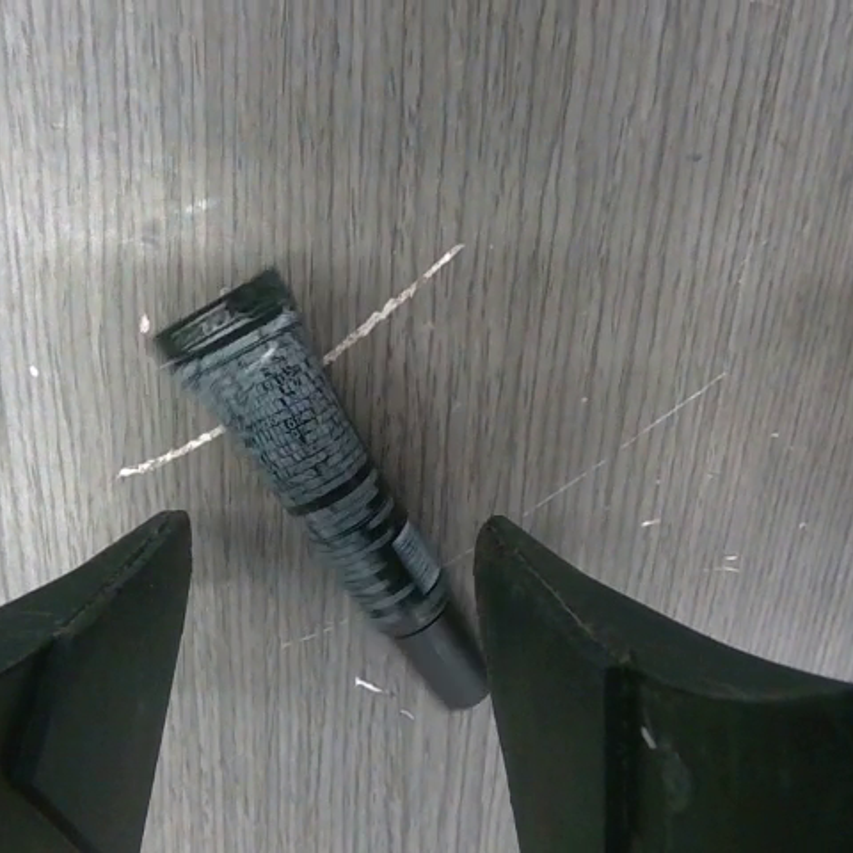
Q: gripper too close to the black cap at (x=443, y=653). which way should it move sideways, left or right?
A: Left
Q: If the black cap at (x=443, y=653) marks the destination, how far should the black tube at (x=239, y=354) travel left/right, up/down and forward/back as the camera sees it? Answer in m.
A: Right 0.04 m, down 0.06 m, forward 0.03 m
